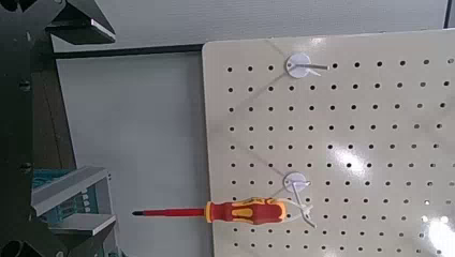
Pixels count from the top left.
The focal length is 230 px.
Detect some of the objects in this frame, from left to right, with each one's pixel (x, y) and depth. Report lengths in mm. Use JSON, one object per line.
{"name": "red yellow screwdriver", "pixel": [254, 210], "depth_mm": 281}
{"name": "white pegboard", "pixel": [368, 119], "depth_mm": 326}

